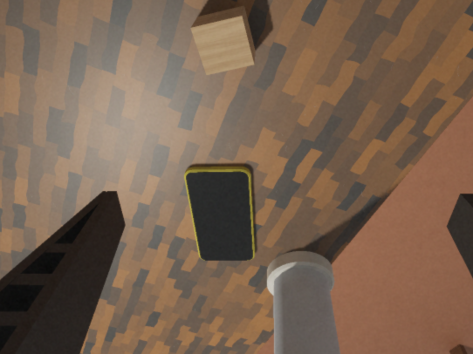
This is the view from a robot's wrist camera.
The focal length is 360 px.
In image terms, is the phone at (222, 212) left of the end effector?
Yes
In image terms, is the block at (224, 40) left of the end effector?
Yes
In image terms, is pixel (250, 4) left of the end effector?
Yes
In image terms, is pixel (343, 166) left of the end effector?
No
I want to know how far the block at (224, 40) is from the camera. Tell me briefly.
The block at (224, 40) lies at roughly 0.283 m from the camera.
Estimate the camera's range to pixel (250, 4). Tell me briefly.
Along the camera's viewing axis, pixel (250, 4) is 0.298 m out.
